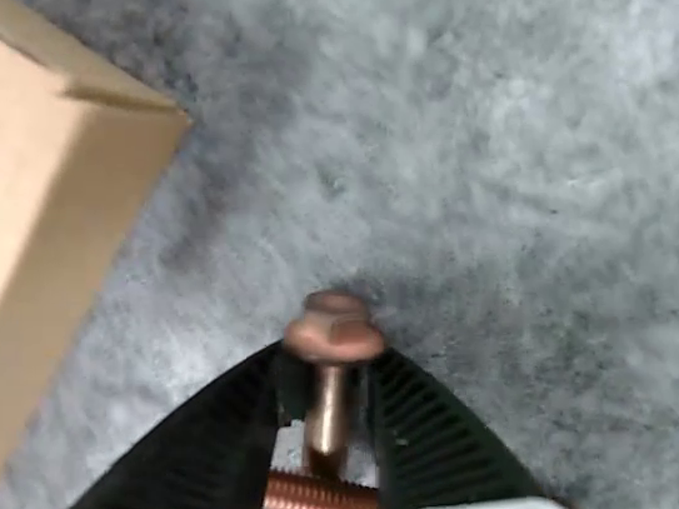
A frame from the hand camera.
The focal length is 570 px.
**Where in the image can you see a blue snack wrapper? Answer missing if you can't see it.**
missing

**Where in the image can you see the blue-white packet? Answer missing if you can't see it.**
missing

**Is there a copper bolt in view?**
Yes

